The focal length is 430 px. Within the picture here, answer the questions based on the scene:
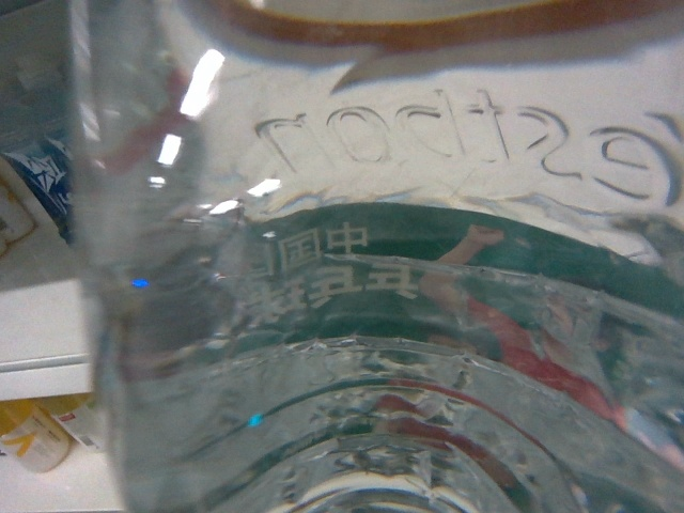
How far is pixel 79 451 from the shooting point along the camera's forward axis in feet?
2.238

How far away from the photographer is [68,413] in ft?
1.979

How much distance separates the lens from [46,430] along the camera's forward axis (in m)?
0.641

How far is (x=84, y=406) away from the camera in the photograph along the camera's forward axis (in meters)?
0.612

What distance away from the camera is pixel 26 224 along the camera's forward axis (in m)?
0.682
